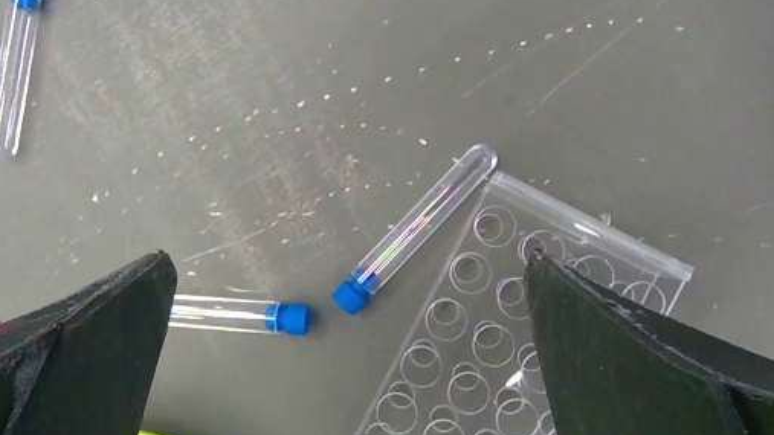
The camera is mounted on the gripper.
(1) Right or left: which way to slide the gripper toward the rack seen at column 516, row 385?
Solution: I'm going with right.
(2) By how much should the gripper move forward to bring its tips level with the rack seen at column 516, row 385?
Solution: Looks like 12 millimeters.
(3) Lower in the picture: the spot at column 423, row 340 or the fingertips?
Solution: In the picture, the spot at column 423, row 340 appears lower than the fingertips.
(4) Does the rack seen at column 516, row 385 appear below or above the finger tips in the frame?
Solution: In the frame, the rack seen at column 516, row 385 is below the finger tips.
